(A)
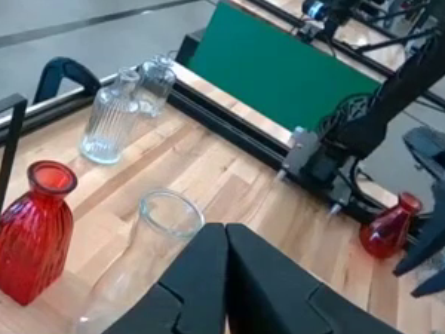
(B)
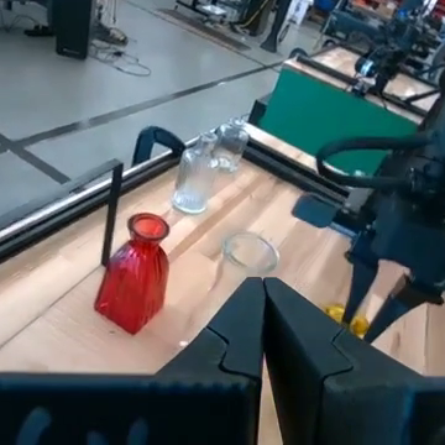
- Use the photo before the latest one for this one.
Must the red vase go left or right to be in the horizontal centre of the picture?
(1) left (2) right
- 2
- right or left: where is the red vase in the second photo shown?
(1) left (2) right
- 1
